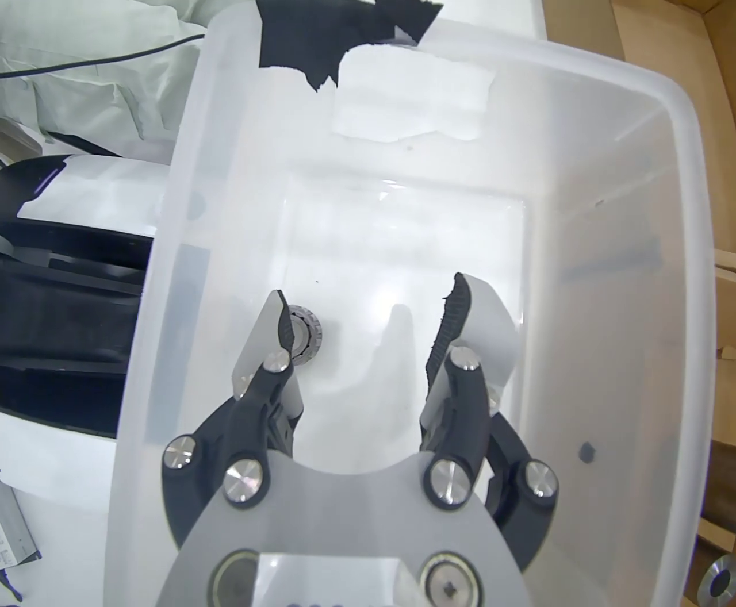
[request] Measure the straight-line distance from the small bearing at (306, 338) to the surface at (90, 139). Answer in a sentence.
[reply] A string stretched from the small bearing at (306, 338) to the surface at (90, 139) would measure 586 millimeters.
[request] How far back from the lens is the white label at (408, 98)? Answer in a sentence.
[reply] The white label at (408, 98) lies at roughly 121 millimeters from the camera.
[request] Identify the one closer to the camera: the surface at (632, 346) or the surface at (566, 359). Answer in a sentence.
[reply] In the depth comparison of the surface at (632, 346) and the surface at (566, 359), the closer one is the surface at (632, 346).
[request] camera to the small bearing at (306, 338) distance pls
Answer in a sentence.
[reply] The small bearing at (306, 338) sits 165 millimeters from the camera.
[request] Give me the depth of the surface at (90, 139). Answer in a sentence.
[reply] From the lens, the surface at (90, 139) is about 435 millimeters away.
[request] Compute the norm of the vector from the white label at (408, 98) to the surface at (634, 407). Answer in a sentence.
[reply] The white label at (408, 98) and the surface at (634, 407) are 170 millimeters apart.
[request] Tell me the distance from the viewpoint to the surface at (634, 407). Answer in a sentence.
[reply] The camera's distance to the surface at (634, 407) comes out to 110 millimeters.
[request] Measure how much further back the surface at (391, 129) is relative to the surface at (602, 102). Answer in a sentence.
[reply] The distance from the camera to the surface at (391, 129) minus the distance to the surface at (602, 102) comes out to 42 millimeters.
